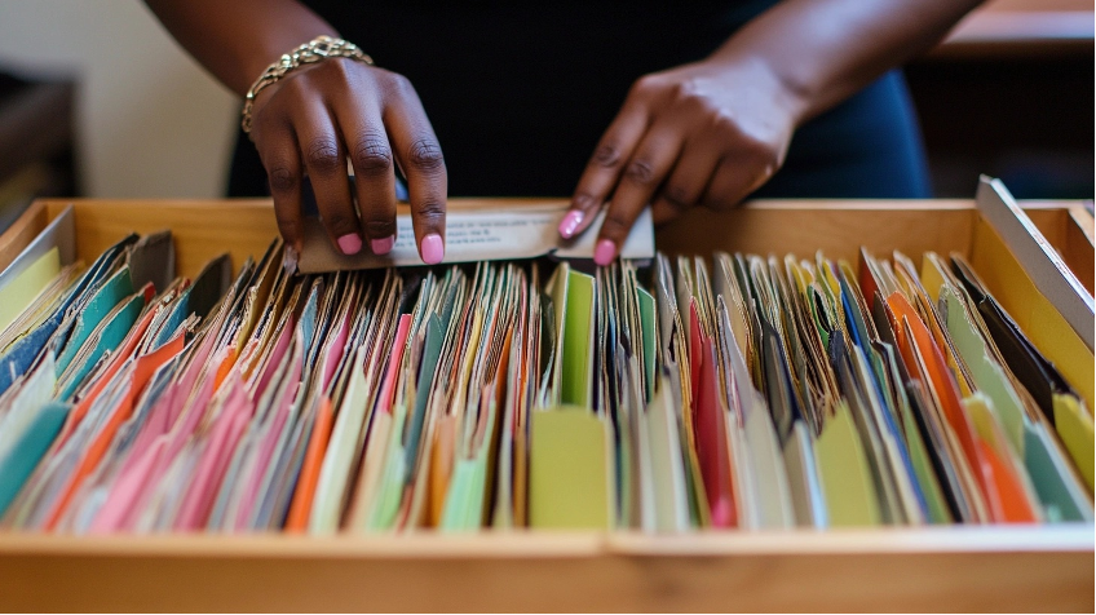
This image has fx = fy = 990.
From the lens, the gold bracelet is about 0.488 m away.
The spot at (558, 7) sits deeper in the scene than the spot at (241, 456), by 0.220 m.
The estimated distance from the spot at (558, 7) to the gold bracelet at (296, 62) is 0.162 m.
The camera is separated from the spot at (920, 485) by 0.353 m.
